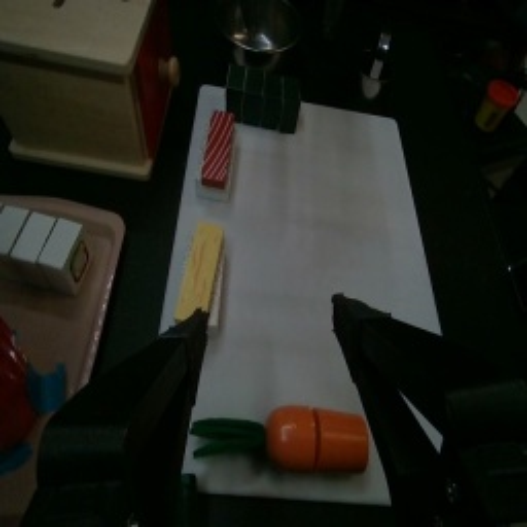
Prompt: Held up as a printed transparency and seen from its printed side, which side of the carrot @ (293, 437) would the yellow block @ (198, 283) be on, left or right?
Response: left

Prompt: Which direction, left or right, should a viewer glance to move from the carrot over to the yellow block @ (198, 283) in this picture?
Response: left

